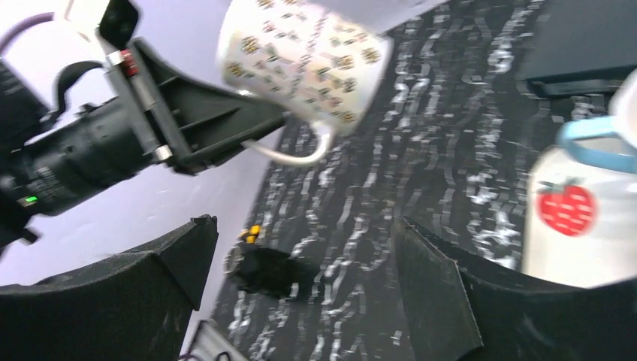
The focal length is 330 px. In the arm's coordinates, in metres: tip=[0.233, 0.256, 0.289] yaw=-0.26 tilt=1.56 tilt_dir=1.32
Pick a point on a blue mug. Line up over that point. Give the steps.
Blue mug: at (591, 128)
Going straight down, the gripper lands at: (530, 328)
Gap right in the picture: about 0.119 m
Gap up in the picture: about 0.095 m
Picture right, in the arm's axes = (cos(yaw), sin(yaw)) = (cos(-0.26), sin(-0.26)) = (0.966, -0.257)
Picture up, in the arm's axes = (-sin(yaw), cos(yaw)) = (0.257, 0.966)
Move = gap right * picture right + gap up * picture up = 0.119 * (0.966, -0.257) + 0.095 * (0.257, 0.966) = (0.139, 0.061) m
Target = tip + move = (0.233, 0.256) + (0.139, 0.061) = (0.372, 0.317) m
Distance to move = sqrt(0.139^2 + 0.061^2) = 0.152 m
Lined up to begin with (within 0.02 m)? 0.152 >= 0.02, so no
